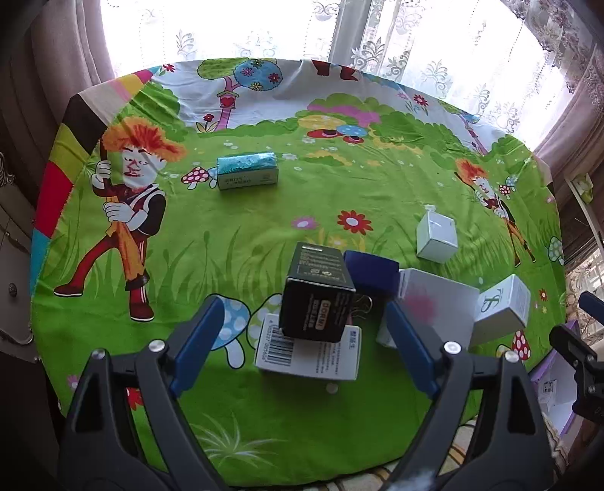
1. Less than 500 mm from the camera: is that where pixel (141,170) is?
yes
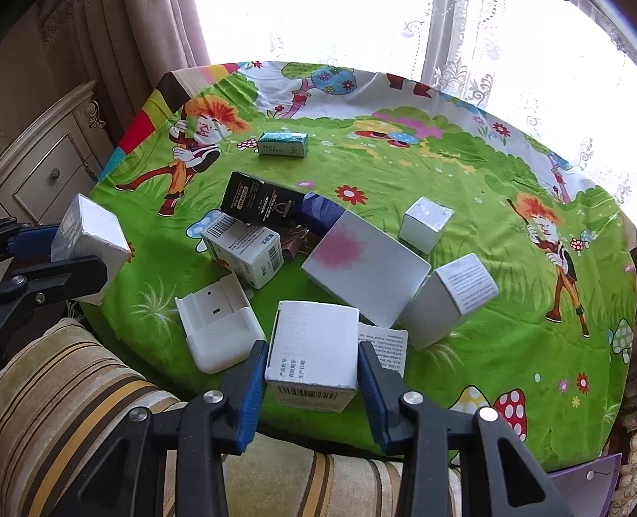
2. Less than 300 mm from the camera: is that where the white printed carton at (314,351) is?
yes
